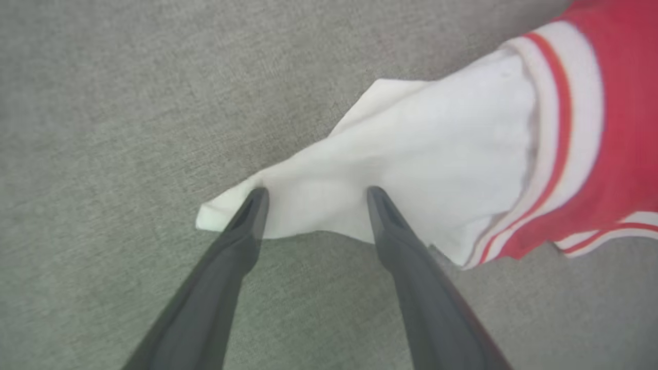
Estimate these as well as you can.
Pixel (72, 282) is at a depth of 0.10 m.
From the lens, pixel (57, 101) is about 0.10 m away.
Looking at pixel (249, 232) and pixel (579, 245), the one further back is pixel (579, 245).
